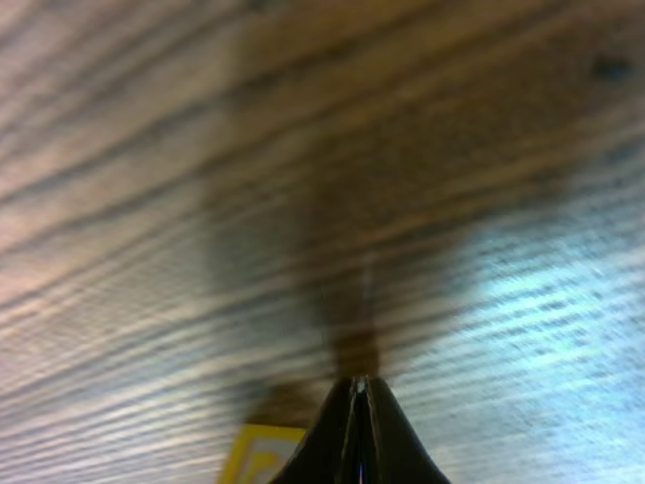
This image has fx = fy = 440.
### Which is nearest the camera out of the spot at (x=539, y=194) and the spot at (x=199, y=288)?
the spot at (x=539, y=194)

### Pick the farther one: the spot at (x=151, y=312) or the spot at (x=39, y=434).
the spot at (x=39, y=434)

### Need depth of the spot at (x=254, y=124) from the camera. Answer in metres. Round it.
0.07 meters

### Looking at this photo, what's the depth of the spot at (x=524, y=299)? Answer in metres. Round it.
0.08 meters

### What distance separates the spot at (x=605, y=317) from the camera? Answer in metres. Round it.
0.08 meters

